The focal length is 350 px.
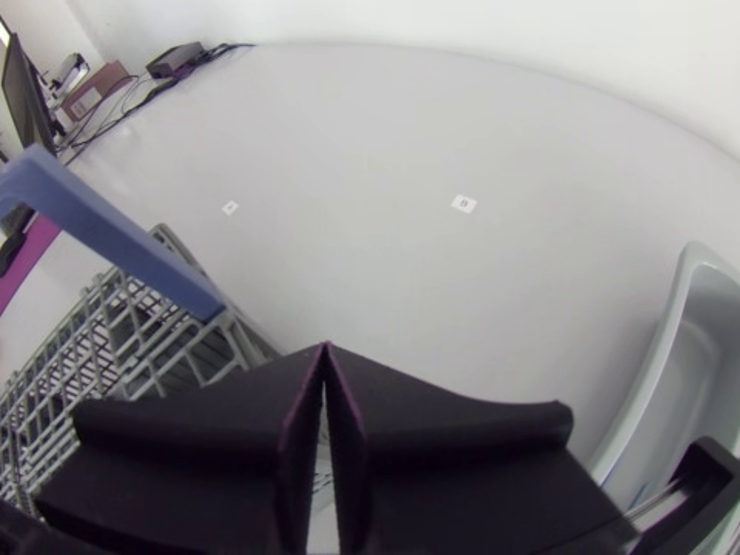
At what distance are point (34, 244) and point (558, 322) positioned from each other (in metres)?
0.864

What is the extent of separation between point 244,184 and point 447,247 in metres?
0.236

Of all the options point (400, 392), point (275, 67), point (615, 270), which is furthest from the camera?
point (275, 67)

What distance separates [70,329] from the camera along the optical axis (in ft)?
0.458

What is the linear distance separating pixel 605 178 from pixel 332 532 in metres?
0.343

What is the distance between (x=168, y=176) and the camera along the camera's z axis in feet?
1.392

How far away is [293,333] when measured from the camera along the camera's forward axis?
9.78 inches

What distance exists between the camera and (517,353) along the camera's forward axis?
204mm

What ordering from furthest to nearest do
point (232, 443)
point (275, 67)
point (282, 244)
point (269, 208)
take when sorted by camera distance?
1. point (275, 67)
2. point (269, 208)
3. point (282, 244)
4. point (232, 443)

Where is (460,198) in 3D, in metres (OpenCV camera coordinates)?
(0.076, -0.065, 0.281)

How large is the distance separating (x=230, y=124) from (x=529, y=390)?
0.500 meters

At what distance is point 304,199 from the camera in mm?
321

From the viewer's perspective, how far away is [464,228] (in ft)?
0.865

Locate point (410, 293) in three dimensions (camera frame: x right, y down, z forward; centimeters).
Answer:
(2.9, 1.1, 24.5)

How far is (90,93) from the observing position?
1.369 m

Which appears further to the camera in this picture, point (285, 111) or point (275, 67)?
point (275, 67)

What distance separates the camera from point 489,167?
0.955ft

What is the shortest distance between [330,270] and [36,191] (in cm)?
21.5

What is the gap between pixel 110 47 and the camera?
128.8 cm

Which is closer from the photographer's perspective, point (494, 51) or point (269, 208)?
point (269, 208)

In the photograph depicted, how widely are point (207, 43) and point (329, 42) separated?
1.751 ft

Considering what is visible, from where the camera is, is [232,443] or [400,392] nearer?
[232,443]

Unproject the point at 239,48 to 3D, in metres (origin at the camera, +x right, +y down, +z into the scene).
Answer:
(-0.317, -0.585, 0.710)
